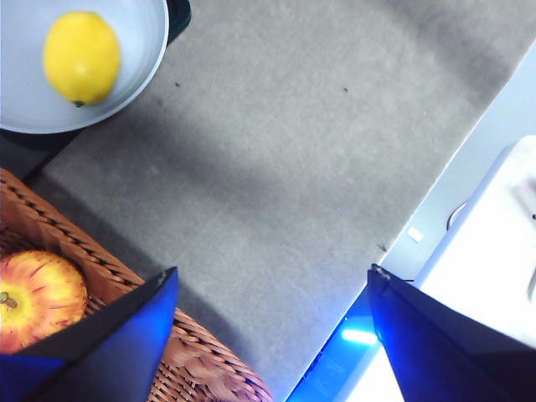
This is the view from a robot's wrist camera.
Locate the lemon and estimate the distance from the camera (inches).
(x=80, y=56), 11.8 inches
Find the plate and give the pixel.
(x=143, y=50)
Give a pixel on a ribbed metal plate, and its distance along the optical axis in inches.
I can't tell, because I don't see any ribbed metal plate.
